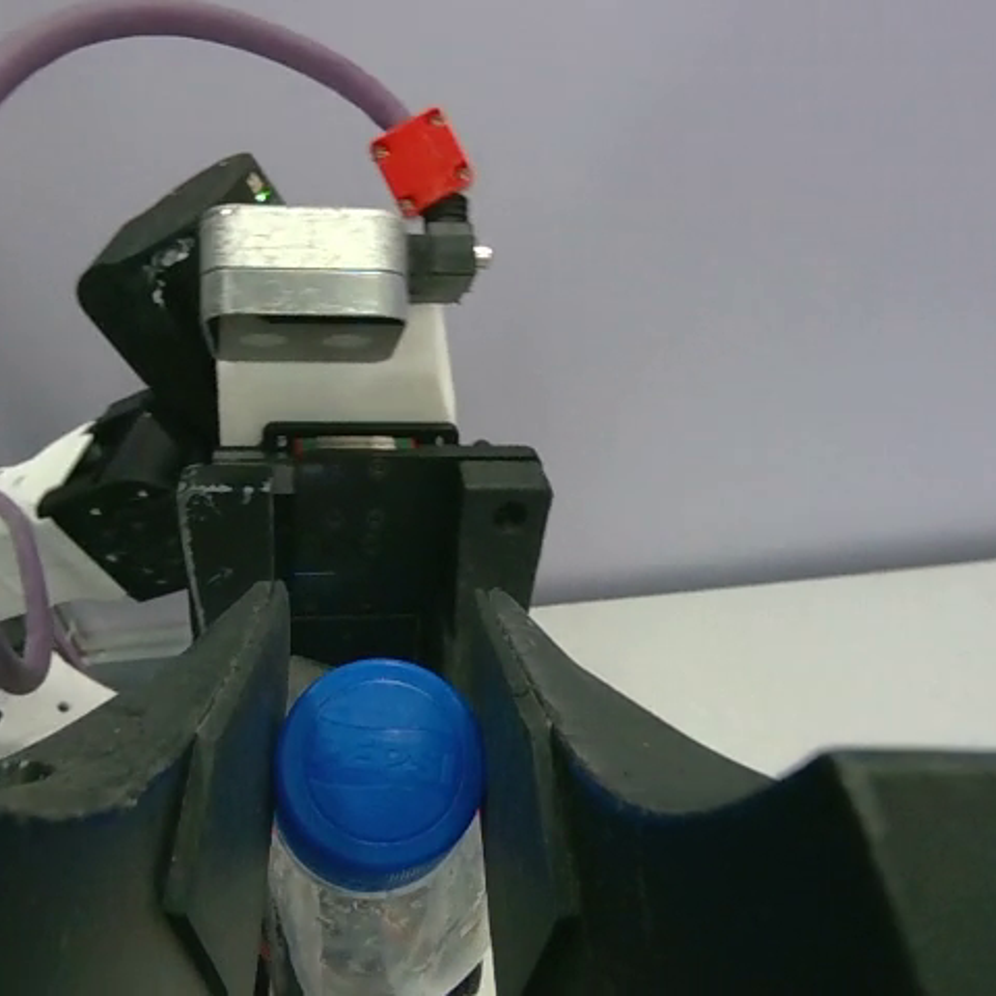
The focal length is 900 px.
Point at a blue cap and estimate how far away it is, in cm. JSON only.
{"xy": [380, 741], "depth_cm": 12.4}
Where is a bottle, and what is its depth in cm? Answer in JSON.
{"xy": [374, 862], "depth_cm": 12.0}
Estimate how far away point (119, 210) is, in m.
0.577
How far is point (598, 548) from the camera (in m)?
0.800
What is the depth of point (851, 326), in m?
0.660
